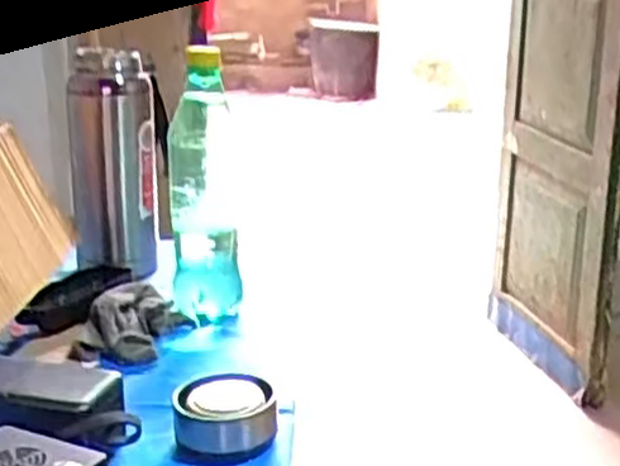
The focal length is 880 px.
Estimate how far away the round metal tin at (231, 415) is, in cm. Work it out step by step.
Endpoints: (173, 415), (278, 415)
Real span ≈ 7.2 cm
Span in pixels = 278 - 173 = 105 px
Distance from the camera = focal length · real span / span in pixels = 880 · 7.2 / 105 = 60.3 cm
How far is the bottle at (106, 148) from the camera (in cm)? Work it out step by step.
Endpoints: (124, 49), (135, 278)
Real span ≈ 23.9 cm
Span in pixels = √((135 - 124)² + (278 - 49)²) = 229 px
Distance from the camera = focal length · real span / span in pixels = 880 · 23.9 / 229 = 91.8 cm
